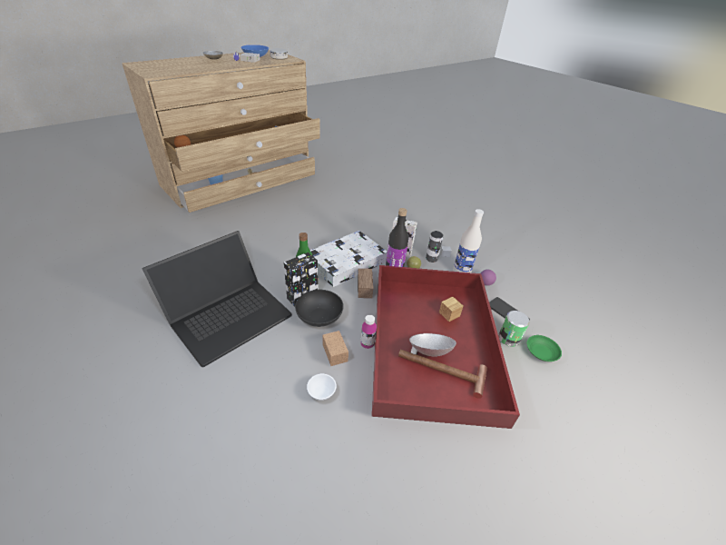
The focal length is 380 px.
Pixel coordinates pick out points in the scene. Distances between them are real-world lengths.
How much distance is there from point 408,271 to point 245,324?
641 mm

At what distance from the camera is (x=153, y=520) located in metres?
0.871

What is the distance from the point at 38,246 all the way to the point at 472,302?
5.833 feet

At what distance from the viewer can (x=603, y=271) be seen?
1693mm

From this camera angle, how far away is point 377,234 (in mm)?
1803

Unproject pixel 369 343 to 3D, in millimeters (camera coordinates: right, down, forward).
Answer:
(22, 235, 1269)

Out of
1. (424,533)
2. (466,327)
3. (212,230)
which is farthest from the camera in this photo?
(212,230)

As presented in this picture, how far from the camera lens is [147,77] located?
152.0cm

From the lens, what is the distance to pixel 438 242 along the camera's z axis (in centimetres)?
159.6

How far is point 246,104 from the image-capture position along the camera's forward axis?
1.809 meters

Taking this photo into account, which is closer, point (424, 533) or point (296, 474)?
point (424, 533)

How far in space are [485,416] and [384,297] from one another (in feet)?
1.875

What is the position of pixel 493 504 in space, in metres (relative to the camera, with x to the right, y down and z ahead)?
(0.318, 0.567, 0.939)

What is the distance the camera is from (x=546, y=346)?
1331 millimetres

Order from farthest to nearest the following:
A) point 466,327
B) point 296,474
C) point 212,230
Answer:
point 212,230, point 466,327, point 296,474

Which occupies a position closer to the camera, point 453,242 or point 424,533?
point 424,533

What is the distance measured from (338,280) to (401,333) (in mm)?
336

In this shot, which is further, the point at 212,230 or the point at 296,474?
the point at 212,230

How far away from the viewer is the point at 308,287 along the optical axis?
139.2 centimetres

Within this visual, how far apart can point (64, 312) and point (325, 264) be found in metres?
0.915

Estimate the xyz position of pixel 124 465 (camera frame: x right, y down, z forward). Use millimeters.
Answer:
(-593, 480, 957)

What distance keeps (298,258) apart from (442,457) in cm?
76.9

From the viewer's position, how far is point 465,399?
3.791ft
